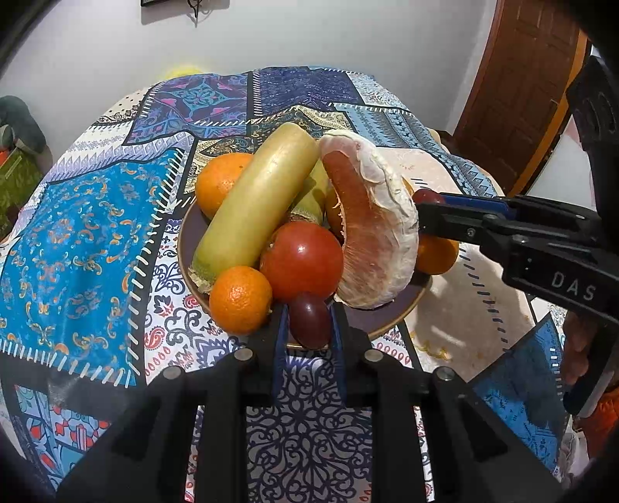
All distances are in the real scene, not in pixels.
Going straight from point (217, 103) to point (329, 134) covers 34 cm.
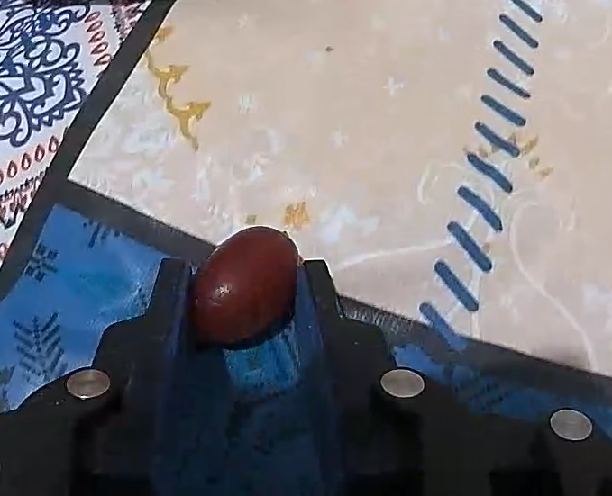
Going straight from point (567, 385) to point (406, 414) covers 6 cm.
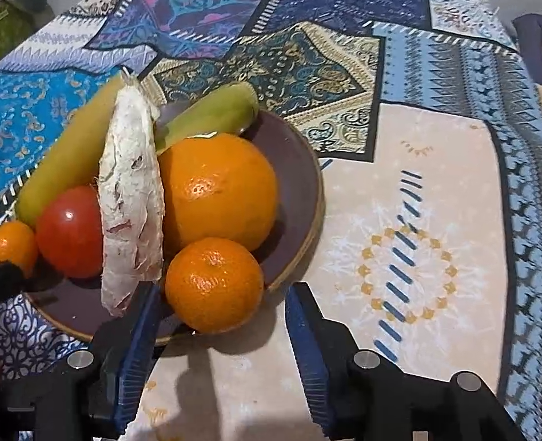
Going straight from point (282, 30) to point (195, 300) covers 32 cm.
